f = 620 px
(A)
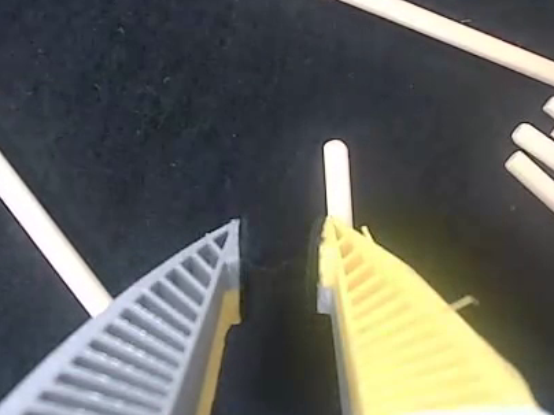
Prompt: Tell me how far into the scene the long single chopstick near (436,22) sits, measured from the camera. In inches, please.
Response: It's 6.1 inches away.

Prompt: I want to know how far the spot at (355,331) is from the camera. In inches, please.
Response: The depth is 4.1 inches.

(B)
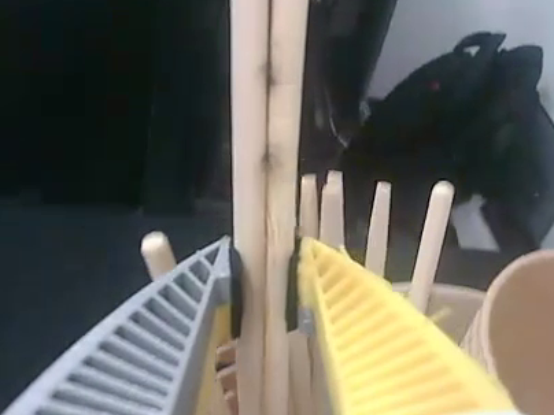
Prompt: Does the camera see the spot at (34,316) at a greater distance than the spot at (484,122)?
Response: No

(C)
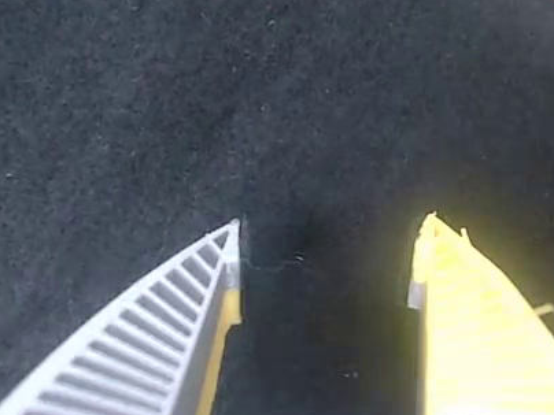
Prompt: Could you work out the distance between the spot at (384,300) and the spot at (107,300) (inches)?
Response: About 2.5 inches.

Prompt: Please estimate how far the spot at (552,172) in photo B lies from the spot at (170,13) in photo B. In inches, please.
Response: Straight line: 51.0 inches.

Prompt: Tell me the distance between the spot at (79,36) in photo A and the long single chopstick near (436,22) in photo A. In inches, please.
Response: That's roughly 3.5 inches.

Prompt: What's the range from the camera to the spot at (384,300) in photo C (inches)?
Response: It's 5.9 inches away.

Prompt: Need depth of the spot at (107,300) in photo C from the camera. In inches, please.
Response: Maybe 5.8 inches.

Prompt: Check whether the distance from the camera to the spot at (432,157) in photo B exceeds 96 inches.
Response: No

